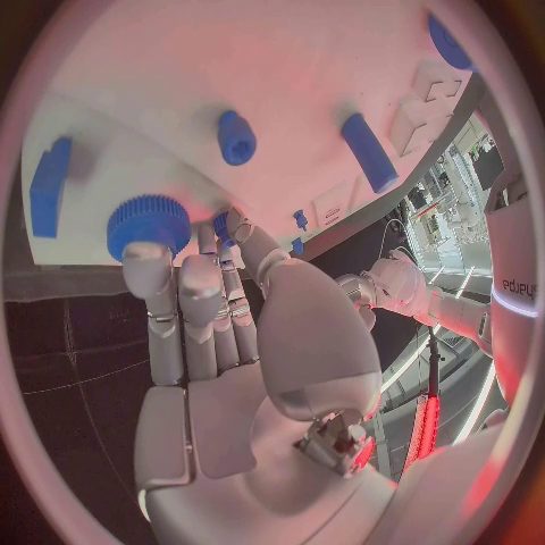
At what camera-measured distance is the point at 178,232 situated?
0.094 metres

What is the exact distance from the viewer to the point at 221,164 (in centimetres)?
7.0

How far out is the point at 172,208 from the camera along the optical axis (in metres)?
0.083

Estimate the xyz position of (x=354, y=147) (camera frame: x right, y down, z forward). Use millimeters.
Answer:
(53, -60, 72)

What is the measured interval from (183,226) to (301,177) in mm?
95

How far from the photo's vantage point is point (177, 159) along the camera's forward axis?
0.211 feet

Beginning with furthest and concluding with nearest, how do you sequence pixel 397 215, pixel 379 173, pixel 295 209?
pixel 397 215 > pixel 295 209 > pixel 379 173

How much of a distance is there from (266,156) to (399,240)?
0.853 metres

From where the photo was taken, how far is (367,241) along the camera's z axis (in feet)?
2.264

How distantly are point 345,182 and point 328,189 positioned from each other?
0.024 meters

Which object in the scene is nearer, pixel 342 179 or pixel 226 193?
pixel 226 193

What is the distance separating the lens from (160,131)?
4.1cm

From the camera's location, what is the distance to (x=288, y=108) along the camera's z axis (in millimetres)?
56

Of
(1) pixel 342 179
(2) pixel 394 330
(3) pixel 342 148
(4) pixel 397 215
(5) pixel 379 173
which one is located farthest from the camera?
(2) pixel 394 330

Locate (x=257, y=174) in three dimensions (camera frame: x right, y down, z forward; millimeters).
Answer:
(-6, -49, 90)

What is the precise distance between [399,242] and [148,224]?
92.7 cm

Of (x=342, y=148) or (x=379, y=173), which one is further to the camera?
(x=342, y=148)

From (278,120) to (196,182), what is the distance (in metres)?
0.058

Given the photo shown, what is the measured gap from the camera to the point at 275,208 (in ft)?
0.515

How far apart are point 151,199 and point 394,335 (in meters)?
1.622

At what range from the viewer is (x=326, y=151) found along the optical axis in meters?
0.093

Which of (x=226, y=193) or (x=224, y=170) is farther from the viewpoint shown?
(x=226, y=193)

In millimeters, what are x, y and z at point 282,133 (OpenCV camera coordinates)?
(8, -58, 68)
